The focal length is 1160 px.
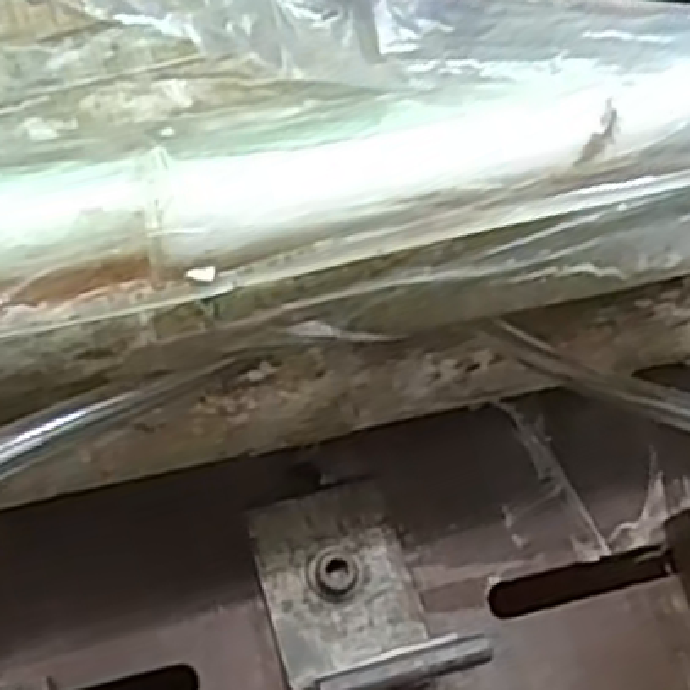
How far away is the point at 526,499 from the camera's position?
291 millimetres

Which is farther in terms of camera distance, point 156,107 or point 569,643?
point 569,643

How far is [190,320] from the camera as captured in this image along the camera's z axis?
21.1 centimetres

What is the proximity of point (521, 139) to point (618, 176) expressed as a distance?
0.021 metres

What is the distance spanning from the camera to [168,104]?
0.238m

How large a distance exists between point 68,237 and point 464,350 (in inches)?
5.67

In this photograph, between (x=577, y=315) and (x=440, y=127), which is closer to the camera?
(x=440, y=127)

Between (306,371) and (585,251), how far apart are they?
10.0 cm

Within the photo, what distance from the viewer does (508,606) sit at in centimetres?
28.0

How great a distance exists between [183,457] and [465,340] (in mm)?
83

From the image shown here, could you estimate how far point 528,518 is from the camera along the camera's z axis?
0.289m

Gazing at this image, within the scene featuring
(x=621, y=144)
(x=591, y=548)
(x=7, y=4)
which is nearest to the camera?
(x=621, y=144)

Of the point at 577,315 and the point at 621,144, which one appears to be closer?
the point at 621,144

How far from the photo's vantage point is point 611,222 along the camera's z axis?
230mm

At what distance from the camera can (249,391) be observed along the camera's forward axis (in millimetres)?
304

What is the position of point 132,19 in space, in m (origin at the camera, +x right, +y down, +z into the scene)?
(-0.047, -0.072, 0.259)

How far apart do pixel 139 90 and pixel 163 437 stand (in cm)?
9.5

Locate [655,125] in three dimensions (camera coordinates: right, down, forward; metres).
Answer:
(0.060, -0.043, 0.229)

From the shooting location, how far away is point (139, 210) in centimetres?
20.1

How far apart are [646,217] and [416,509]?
0.094m

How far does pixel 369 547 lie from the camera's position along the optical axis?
27.5cm

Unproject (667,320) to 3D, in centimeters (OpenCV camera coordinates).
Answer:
(9.1, -0.7, 33.2)

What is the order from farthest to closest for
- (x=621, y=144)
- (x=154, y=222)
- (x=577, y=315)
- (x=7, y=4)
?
(x=577, y=315), (x=7, y=4), (x=621, y=144), (x=154, y=222)
